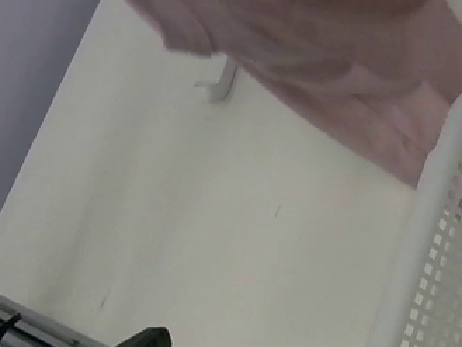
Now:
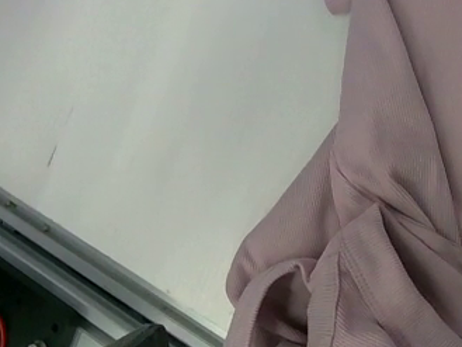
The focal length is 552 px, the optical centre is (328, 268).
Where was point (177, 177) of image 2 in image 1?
[181, 303]
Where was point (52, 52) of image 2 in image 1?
[108, 243]
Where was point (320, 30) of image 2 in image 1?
[260, 203]
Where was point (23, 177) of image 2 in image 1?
[85, 322]
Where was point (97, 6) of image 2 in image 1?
[136, 212]
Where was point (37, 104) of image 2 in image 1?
[97, 275]
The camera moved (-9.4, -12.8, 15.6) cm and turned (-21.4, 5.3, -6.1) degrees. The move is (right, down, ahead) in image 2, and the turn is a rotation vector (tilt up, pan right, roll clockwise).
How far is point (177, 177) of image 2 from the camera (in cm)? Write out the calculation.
Match in image 1: (181, 303)
Lens distortion: small
Corrected for the turn = (181, 303) rotated by (21.4, -5.3, 6.1) degrees = (123, 68)
Shift in y = 68 - 177 = -109 px
Pixels from centre = 68 - 268 = -200 px
Depth = (focal length * move down - pixels from centre * move ahead) / shift = (552 * (-12.8) - (-200) * 15.6) / (-109) = (-7065.6 - (-3120)) / (-109) = -3945.6 / (-109) = 36.2 cm
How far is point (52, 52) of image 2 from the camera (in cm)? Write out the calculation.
Match in image 1: (108, 243)
Lens distortion: small
Corrected for the turn = (108, 243) rotated by (21.4, -5.3, 6.1) degrees = (35, -15)
Shift in y = -15 - 52 = -67 px
Pixels from centre = -15 - 268 = -283 px
Depth = (focal length * move down - pixels from centre * move ahead) / shift = (552 * (-12.8) - (-283) * 15.6) / (-67) = (-7065.6 - (-4414.8)) / (-67) = -2650.8 / (-67) = 39.6 cm
